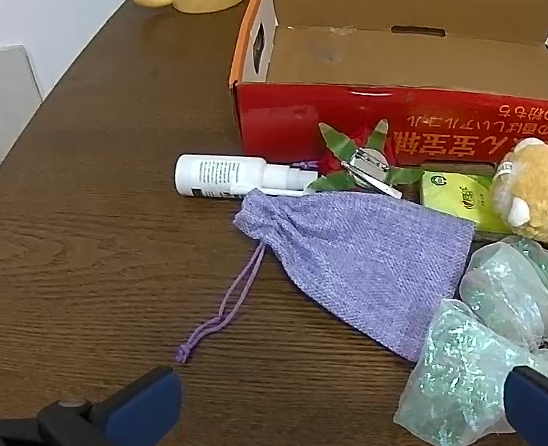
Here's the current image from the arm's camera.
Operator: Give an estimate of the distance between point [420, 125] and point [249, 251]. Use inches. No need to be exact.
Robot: 6 inches
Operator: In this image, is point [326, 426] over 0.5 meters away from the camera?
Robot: no
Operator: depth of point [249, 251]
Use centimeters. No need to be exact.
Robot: 33 centimeters
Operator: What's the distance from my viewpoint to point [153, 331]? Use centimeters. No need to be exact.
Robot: 30 centimeters
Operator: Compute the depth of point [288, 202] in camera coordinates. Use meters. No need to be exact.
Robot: 0.31 meters
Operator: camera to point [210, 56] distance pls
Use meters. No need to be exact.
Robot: 0.50 meters
